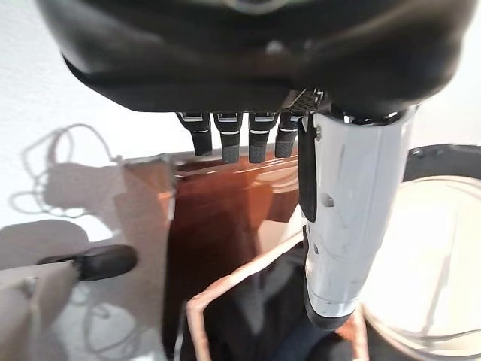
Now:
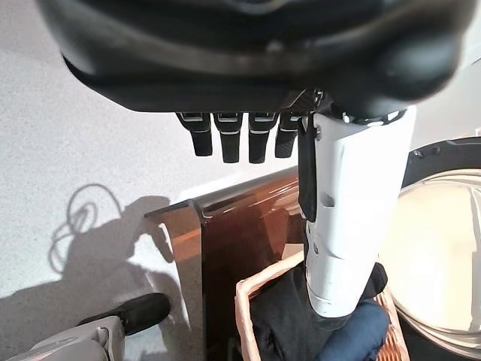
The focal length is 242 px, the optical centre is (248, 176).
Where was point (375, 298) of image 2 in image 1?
hidden
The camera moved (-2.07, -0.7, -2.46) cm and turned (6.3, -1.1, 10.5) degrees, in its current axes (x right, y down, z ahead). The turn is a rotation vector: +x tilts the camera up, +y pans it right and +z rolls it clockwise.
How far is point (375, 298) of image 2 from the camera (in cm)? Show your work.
In image 1: hidden, so can't triangulate
Depth ≈ 35.9 cm
